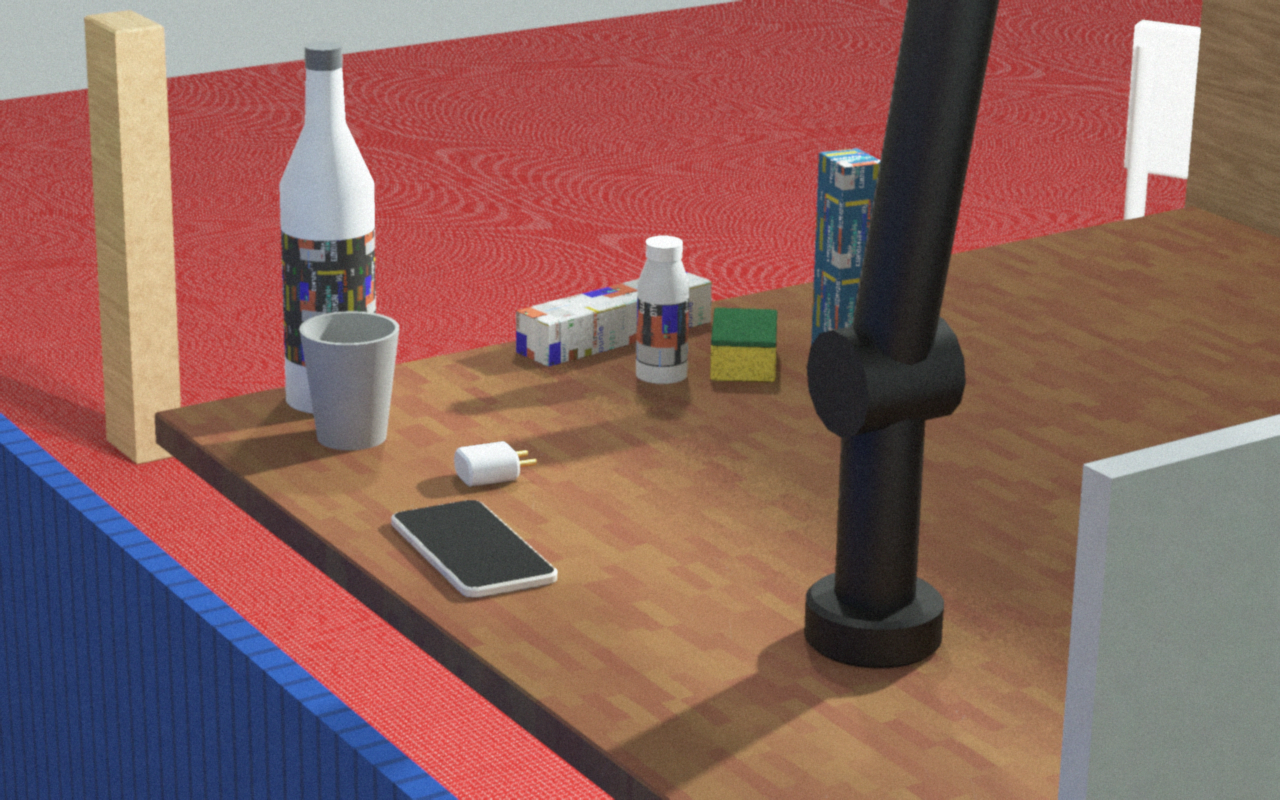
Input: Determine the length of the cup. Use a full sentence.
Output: Along its longest axis, the cup measures 0.11 m.
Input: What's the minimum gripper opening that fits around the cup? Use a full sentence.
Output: The real-world width of the cup is close to 0.07 m.
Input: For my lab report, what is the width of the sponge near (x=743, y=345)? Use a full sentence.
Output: To grasp the sponge near (x=743, y=345), the gripper must open about 0.05 m.
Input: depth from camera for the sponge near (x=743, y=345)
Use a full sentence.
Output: The scene depth at the sponge near (x=743, y=345) is 2.44 m.
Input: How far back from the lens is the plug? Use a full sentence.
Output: From the lens, the plug is about 2.23 m away.
